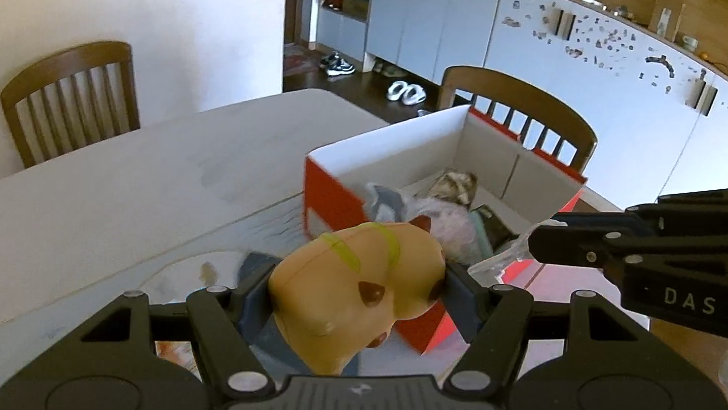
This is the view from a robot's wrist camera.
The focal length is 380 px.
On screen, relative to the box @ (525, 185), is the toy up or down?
Down.
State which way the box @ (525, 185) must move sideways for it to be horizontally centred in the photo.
Left.
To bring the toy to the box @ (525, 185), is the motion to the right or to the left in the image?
Right.
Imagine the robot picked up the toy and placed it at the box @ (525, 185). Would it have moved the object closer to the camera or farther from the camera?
Farther.
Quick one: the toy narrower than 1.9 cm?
No.
